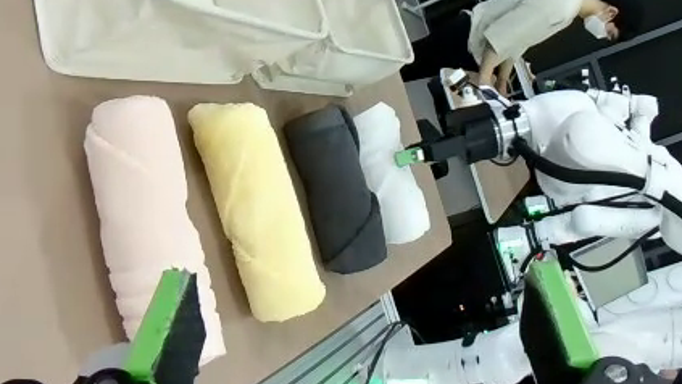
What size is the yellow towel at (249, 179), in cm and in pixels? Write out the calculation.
True size ≈ 21.3 cm
Edges: (225, 105), (294, 316)
Size in the image = √((294 − 225)² + (316 − 105)²) = 222 px
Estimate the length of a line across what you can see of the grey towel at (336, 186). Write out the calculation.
True size ≈ 20.3 cm
Edges: (314, 112), (361, 270)
Size in the image = √((361 − 314)² + (270 − 112)²) = 165 px
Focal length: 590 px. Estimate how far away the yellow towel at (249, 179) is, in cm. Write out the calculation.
Depth = focal length × true size ÷ size in the image = 590 × 21.3 ÷ 222 = 56.6 cm
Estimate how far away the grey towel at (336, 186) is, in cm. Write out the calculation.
Depth = focal length × true size ÷ size in the image = 590 × 20.3 ÷ 165 = 72.6 cm
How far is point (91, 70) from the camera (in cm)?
47.3
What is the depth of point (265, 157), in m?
0.562
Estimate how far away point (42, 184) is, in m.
0.399
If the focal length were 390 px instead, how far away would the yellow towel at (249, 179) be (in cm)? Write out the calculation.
Depth = focal length × true size ÷ size in the image = 390 × 21.3 ÷ 222 = 37.4 cm
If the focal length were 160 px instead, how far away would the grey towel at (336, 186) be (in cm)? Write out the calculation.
Depth = focal length × true size ÷ size in the image = 160 × 20.3 ÷ 165 = 19.7 cm
